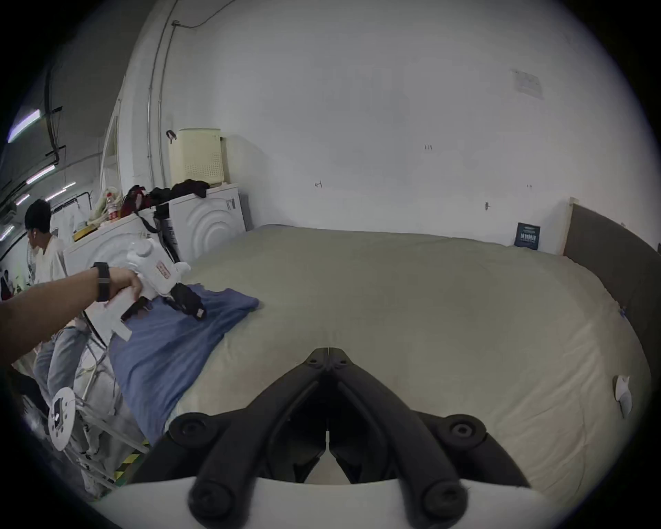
Operator: Please report the distance between the lens and the point at (386, 341). (in centimetres) Digits only.
Robot: 35
Operator: Please report the distance between the lens and the shirt at (172, 339). (in centimetres) Digits only.
Robot: 34
Operator: Please report the distance between the lens and the point at (262, 278). (in centimetres) Digits only.
Robot: 61
Operator: Please report the distance between the lens and the point at (217, 385). (in centimetres) Digits only.
Robot: 27
Operator: Please report the distance between the lens and the point at (287, 183). (in centimetres) Digits only.
Robot: 120
Operator: Please report the distance between the lens and the point at (304, 158). (in centimetres) Digits only.
Robot: 108
